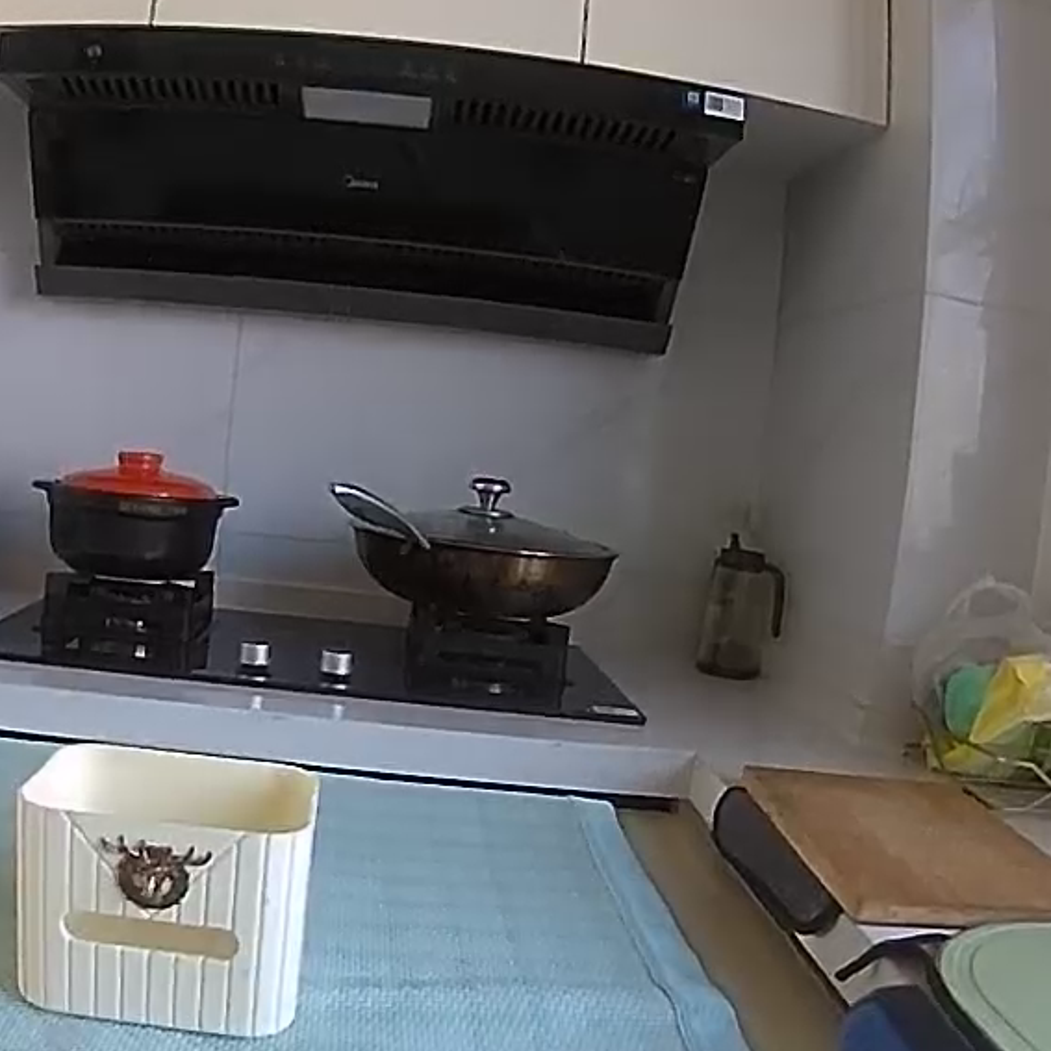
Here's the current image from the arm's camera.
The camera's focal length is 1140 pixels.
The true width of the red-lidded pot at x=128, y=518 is 8.1 inches.
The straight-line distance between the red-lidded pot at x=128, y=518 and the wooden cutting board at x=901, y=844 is 35.3 inches.
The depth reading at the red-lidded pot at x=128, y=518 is 50.9 inches.
